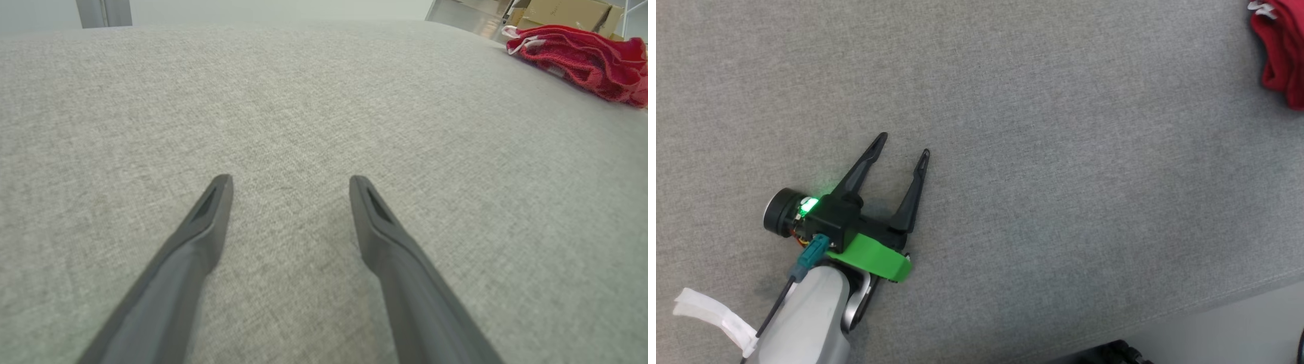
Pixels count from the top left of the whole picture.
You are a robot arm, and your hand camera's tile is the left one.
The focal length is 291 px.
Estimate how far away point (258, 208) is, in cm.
9.9
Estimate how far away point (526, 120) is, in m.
0.202
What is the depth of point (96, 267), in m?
0.075
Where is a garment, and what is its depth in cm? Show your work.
Location: (586, 62)
Edge pixels: (577, 84), (589, 32)
Apparent size = √((589 − 577)² + (84 − 32)²) = 53 px
Actual size ≈ 5.8 cm
Depth = focal length × actual size / apparent size = 291 × 5.8 / 53 = 31.8 cm
